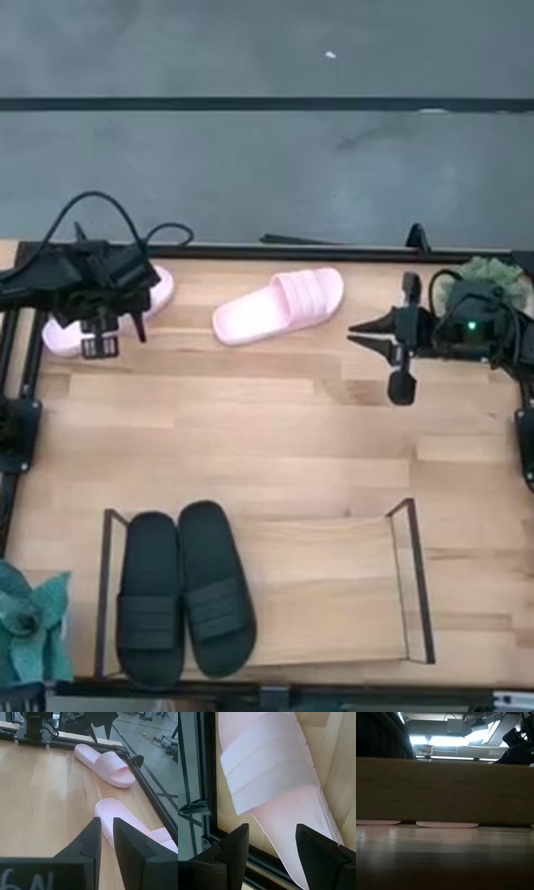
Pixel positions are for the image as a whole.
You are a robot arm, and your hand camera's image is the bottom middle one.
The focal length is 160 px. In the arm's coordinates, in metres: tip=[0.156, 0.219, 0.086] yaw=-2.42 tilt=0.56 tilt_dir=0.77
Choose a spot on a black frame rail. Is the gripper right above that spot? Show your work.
Black frame rail: at (200, 786)
Where the gripper would land: (305, 799)
Error right in the image ≈ -0.174 m
Error up in the image ≈ -0.013 m (as if seen from straight overhead; perspective puts the point's pixel above the landing spot)
Image right, in the arm's axes = (cos(yaw), sin(yaw)) = (cos(-2.42), sin(-2.42)) = (-0.751, -0.661)
Image up, in the arm's axes = (-sin(yaw), cos(yaw)) = (0.661, -0.751)
Move = error right · image right + error up · image up = -0.174 · (-0.751, -0.661) + (-0.013) · (0.661, -0.751) = (0.122, 0.125) m
Goal = tip + move = (0.156, 0.219) + (0.122, 0.125) = (0.278, 0.344) m
Distance to move = √(0.122² + 0.125²) = 0.175 m
Lined up (within 0.02 m)? 0.175 ≥ 0.02, so no
